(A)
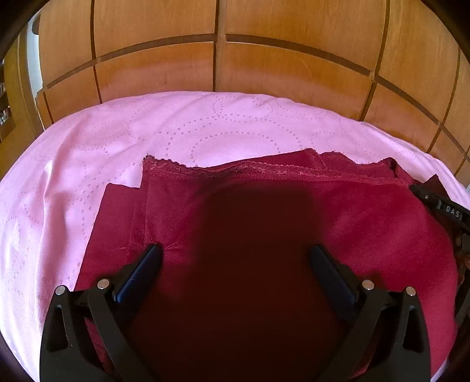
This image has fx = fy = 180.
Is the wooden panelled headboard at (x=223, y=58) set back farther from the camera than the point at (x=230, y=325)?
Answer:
Yes.
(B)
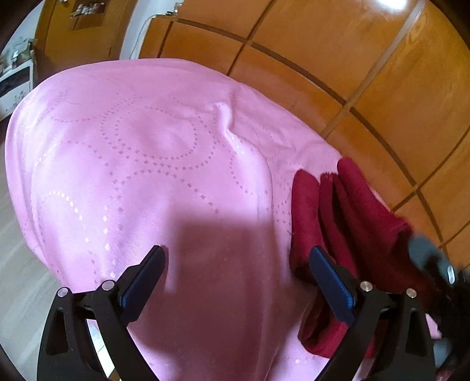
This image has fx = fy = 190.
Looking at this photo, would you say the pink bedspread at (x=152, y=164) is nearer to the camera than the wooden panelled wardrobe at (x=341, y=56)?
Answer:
Yes.
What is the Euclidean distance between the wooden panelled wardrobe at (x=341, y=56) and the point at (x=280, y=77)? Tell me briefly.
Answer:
Approximately 21.2 centimetres.
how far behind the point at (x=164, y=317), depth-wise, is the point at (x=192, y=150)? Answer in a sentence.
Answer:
My estimate is 9.6 centimetres.
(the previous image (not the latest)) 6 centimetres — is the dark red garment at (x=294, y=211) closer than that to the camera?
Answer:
No.
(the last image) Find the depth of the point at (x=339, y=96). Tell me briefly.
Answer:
43.5 centimetres, roughly.
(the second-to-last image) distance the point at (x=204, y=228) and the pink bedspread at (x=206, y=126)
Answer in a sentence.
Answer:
They're about 15.9 centimetres apart.
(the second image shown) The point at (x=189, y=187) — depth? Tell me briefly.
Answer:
14.9 centimetres.
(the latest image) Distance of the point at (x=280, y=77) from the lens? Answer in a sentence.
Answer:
That's 48.5 centimetres.
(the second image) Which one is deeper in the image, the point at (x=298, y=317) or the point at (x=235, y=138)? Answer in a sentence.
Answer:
The point at (x=235, y=138), it's more distant.
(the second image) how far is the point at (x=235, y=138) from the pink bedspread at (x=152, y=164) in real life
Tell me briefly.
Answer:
Best guess: 12.1 centimetres.
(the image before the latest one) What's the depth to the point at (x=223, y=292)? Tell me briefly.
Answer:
Roughly 9.1 centimetres from the viewpoint.
